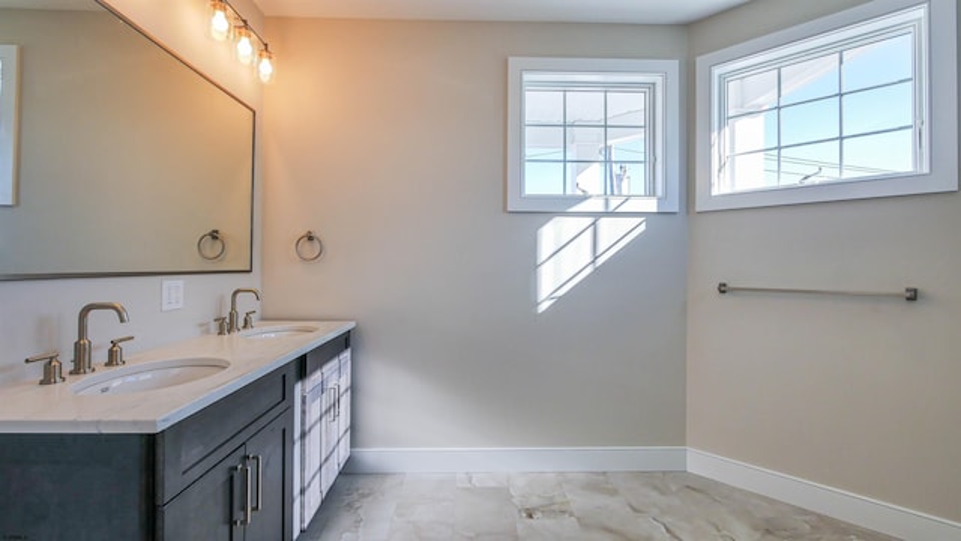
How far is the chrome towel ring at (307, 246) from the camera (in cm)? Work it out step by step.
Opposite edges: (309, 230), (309, 262)
Actual size: about 17.9 cm
Apparent size = 262 - 230 = 32 px
Focal length: about 420 px
Distance = focal length * actual size / apparent size = 420 * 17.9 / 32 = 234.9 cm
